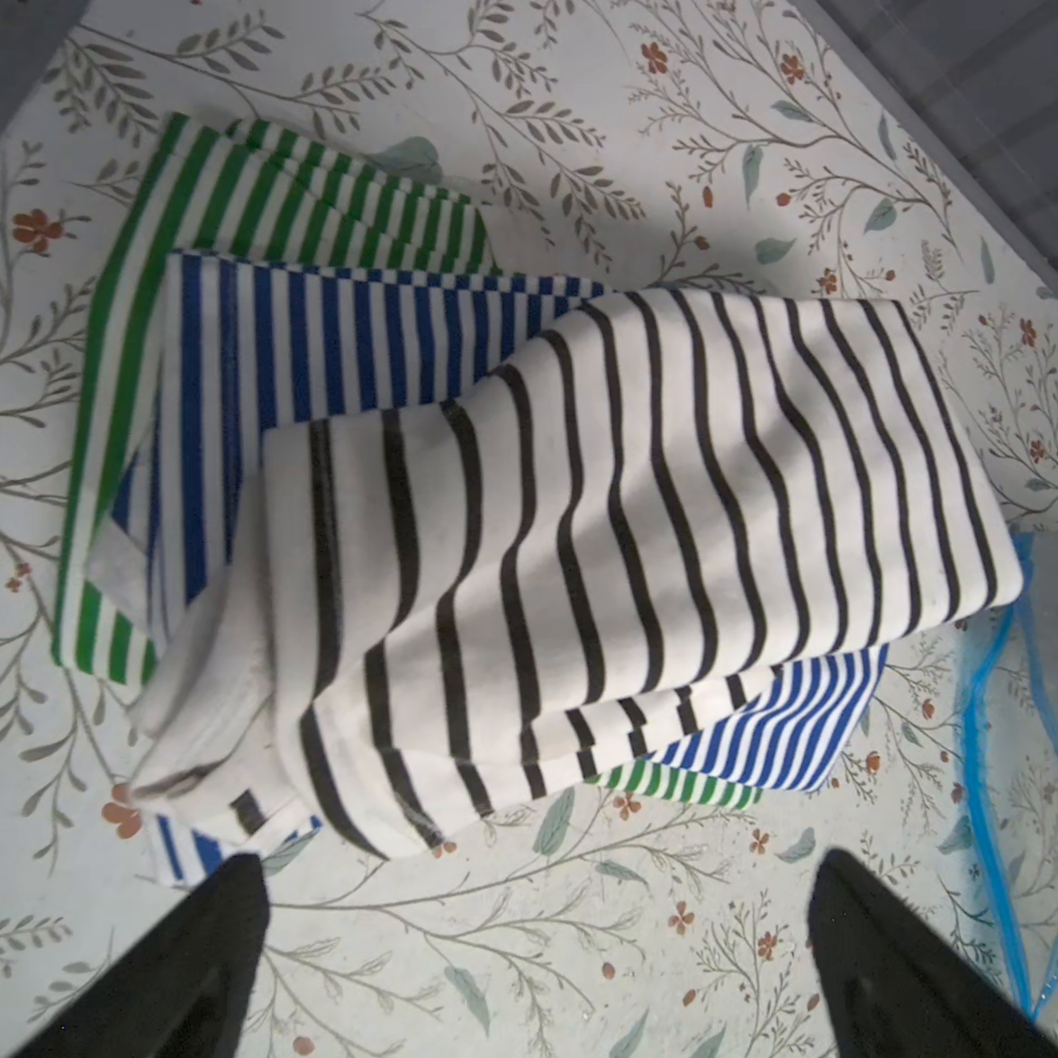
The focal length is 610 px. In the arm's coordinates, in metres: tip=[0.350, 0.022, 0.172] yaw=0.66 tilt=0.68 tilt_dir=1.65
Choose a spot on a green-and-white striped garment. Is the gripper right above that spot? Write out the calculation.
Green-and-white striped garment: pixel (261, 196)
Spot straight below the gripper: (431, 773)
Offset right in the image ≈ -0.044 m
Offset up in the image ≈ 0.163 m
Image right, in the arm's axes = (cos(yaw), sin(yaw)) = (cos(0.66), sin(0.66)) = (0.790, 0.613)
Image up, in the arm's axes = (-sin(yaw), cos(yaw)) = (-0.613, 0.790)
Move = offset right × image right + offset up × image up = -0.044 × (0.790, 0.613) + 0.163 × (-0.613, 0.790) = (-0.135, 0.102) m
Target = tip + move = (0.350, 0.022) + (-0.135, 0.102) = (0.215, 0.124) m
Length of the move = √((-0.135)² + 0.102²) = 0.169 m
Lined up (within 0.02 m)? 0.169 ≥ 0.02, so no
